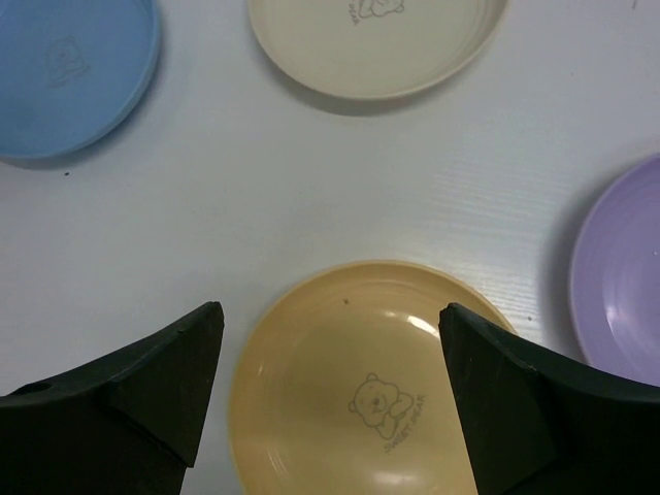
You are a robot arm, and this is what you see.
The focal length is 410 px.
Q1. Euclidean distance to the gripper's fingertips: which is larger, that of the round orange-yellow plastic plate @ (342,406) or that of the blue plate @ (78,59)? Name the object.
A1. The blue plate

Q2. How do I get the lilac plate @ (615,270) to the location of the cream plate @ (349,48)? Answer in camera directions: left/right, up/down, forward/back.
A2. Left by 6.8 inches, up by 6.7 inches and forward by 2.1 inches

